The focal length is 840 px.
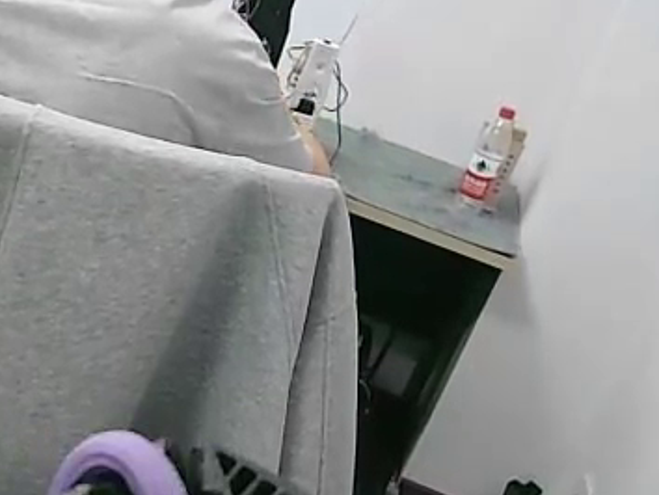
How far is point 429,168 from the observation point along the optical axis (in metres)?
1.990

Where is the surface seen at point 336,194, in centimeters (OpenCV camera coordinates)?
(0.5, -4.5, 72.7)

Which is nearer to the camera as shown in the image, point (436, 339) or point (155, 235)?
point (155, 235)

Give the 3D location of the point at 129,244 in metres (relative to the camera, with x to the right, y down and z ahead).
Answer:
(-0.159, -0.003, 0.659)

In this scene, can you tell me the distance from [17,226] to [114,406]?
7.07 inches

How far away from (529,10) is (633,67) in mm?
246

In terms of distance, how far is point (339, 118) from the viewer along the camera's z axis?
2.037 m

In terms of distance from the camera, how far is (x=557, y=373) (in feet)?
6.124

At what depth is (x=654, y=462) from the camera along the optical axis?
1.338m

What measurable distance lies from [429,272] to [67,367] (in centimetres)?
133.0

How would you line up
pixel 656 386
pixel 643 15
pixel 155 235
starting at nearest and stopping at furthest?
pixel 155 235, pixel 656 386, pixel 643 15

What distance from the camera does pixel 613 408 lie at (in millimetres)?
1593

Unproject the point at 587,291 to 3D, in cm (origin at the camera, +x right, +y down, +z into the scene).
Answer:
(52.2, 9.2, 178.4)

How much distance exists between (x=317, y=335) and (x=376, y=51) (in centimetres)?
133.1

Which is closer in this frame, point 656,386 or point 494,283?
point 656,386

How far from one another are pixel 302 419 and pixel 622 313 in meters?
1.078

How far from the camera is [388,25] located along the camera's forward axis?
1952 millimetres

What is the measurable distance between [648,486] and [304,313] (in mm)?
839

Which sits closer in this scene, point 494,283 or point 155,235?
point 155,235

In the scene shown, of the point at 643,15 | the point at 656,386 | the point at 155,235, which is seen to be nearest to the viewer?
the point at 155,235

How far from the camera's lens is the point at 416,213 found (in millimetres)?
1685

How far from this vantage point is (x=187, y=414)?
0.758 meters

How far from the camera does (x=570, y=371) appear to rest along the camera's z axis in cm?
181.7
